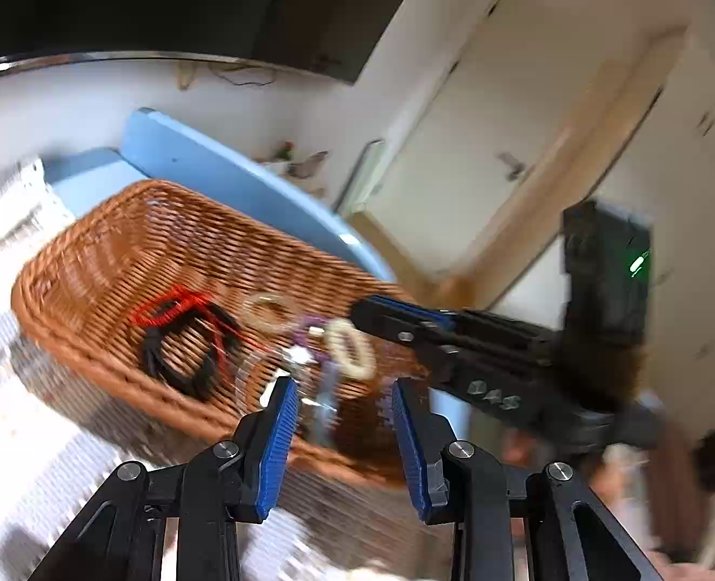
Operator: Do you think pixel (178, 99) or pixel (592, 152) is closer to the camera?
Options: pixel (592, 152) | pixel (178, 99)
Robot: pixel (178, 99)
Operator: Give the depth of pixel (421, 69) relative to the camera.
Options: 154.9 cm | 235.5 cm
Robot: 154.9 cm
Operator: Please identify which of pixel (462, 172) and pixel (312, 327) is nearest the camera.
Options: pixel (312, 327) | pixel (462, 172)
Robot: pixel (312, 327)
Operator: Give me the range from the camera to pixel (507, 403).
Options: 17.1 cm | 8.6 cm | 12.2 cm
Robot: 12.2 cm
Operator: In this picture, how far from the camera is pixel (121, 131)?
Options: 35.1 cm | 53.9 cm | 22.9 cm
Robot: 35.1 cm
